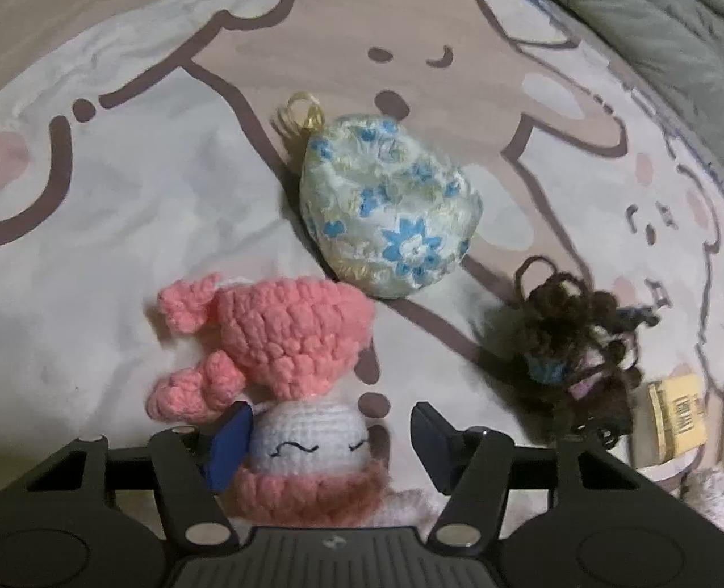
### Estimate the extra distance from the camera to the spot at pixel (197, 238) compared with the spot at pixel (323, 340). In centimetres, please.
3.0 centimetres.

### Compute the depth of the spot at pixel (330, 55) in camera coordinates. In centimetres, please.
25.2 centimetres.

### How far does the spot at pixel (497, 316) lie from the point of view of this shot (centimetres)?
22.2 centimetres.

### The spot at pixel (105, 403) — depth (centimetres)?
14.1 centimetres.

### Let me know the depth of the spot at pixel (204, 70). In centimetres, please.
20.7 centimetres.

